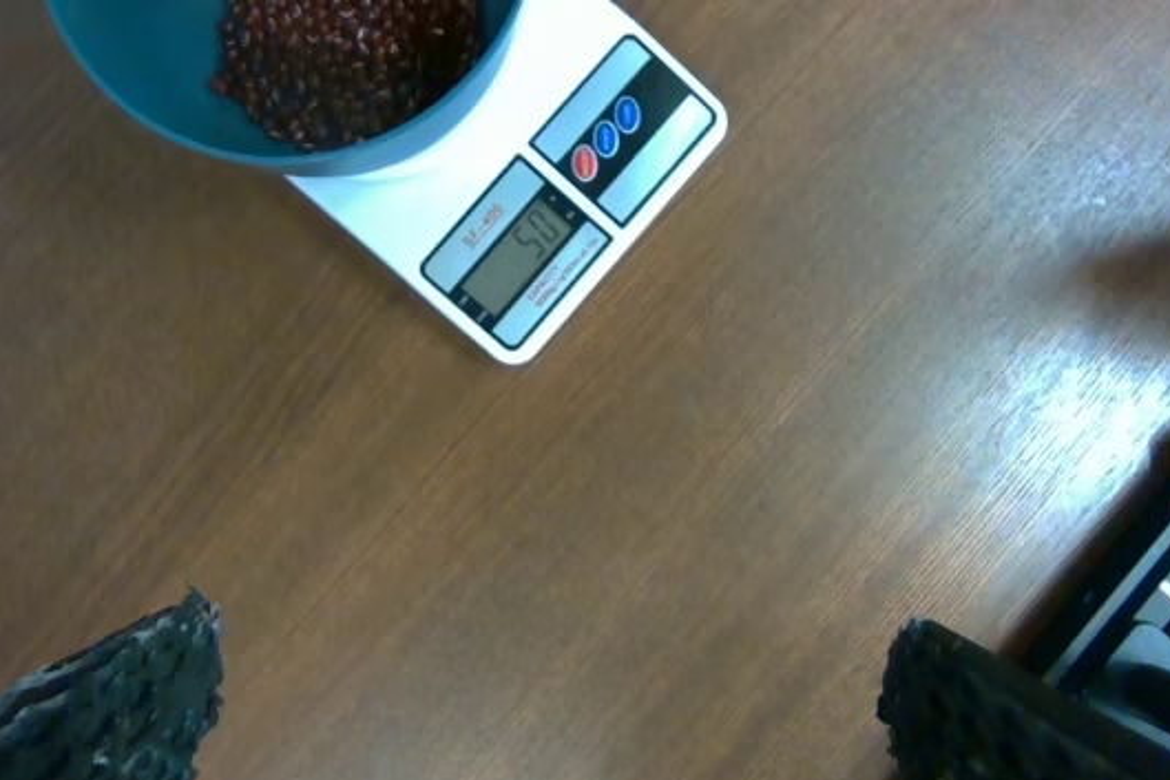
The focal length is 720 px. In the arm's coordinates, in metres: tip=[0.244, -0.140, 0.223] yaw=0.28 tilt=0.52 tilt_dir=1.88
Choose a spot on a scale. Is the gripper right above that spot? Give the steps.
Scale: at (507, 217)
Spot straight below the gripper: (572, 508)
Gap right in the image ≈ -0.029 m
Gap up in the image ≈ 0.128 m
Image right, in the arm's axes = (cos(yaw), sin(yaw)) = (cos(0.28), sin(0.28)) = (0.961, 0.276)
Image up, in the arm's axes = (-sin(yaw), cos(yaw)) = (-0.276, 0.961)
Move = gap right * image right + gap up * image up = -0.029 * (0.961, 0.276) + 0.128 * (-0.276, 0.961) = (-0.063, 0.115) m
Goal = tip + move = (0.244, -0.140) + (-0.063, 0.115) = (0.181, -0.025) m
Distance to move = sqrt((-0.063)^2 + 0.115^2) = 0.131 m
Lined up (within 0.02 m)? 0.131 >= 0.02, so no
